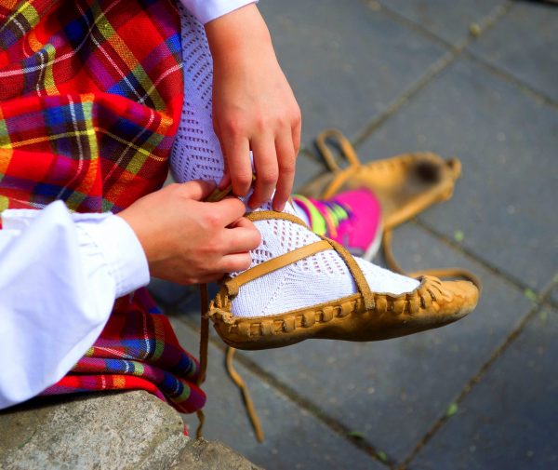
Estimate how far from the lens the white blouse cuff at (119, 252) is. approximately 0.955 meters
